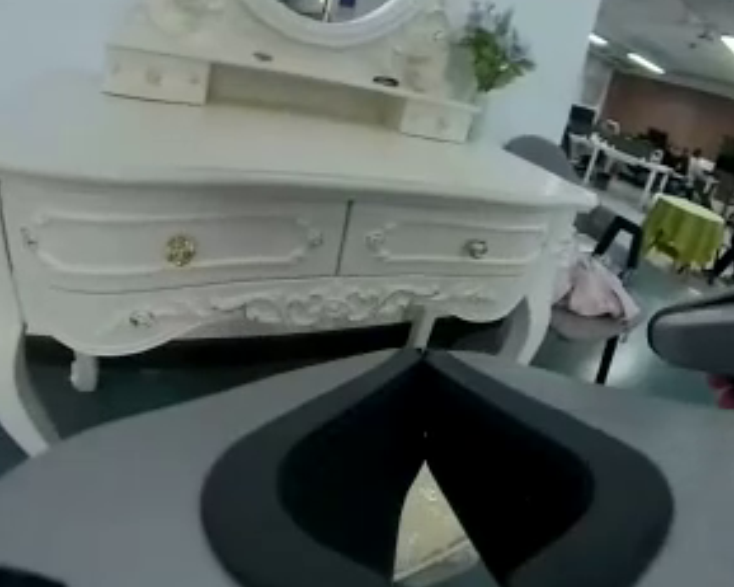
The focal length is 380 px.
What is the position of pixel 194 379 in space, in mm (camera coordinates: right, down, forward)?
(-490, 261, 1119)

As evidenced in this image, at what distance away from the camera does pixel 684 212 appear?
2391mm

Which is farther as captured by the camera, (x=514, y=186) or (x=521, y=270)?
(x=521, y=270)

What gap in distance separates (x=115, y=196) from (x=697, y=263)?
11.975 ft

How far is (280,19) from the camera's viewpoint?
2.011 ft

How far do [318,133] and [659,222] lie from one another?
3.176 metres

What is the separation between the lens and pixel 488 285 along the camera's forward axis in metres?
0.647

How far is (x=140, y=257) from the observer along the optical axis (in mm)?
413

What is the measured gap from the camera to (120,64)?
1.628 ft

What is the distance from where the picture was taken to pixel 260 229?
458 millimetres

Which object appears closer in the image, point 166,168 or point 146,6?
point 166,168

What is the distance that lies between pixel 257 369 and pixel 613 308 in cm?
101.0

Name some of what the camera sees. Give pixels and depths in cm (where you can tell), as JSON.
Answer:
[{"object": "table", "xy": [250, 240], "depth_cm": 46.1}, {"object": "stool", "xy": [420, 529]}]

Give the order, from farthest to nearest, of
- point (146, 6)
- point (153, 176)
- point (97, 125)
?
point (146, 6) > point (97, 125) > point (153, 176)

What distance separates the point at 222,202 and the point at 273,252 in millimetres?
96

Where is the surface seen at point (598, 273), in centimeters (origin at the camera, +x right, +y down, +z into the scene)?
(59.8, -2.5, 90.7)

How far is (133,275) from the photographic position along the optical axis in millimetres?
421

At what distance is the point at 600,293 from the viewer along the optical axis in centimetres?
86.8
